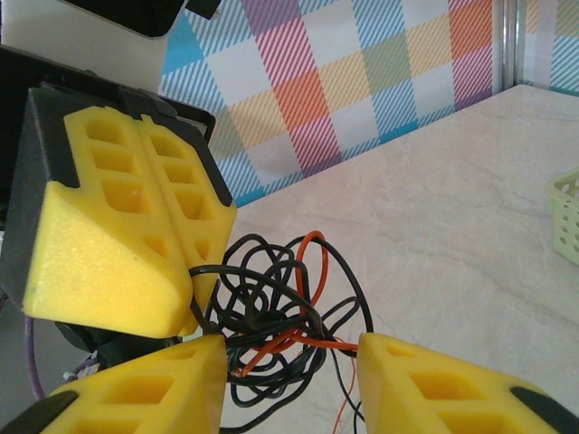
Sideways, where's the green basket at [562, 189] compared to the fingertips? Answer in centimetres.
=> 26.1 cm to the right
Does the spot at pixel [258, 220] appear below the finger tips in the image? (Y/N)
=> N
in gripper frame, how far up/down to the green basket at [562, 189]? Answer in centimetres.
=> 5.1 cm down
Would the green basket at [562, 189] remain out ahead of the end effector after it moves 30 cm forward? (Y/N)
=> N
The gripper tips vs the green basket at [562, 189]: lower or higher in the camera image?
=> lower
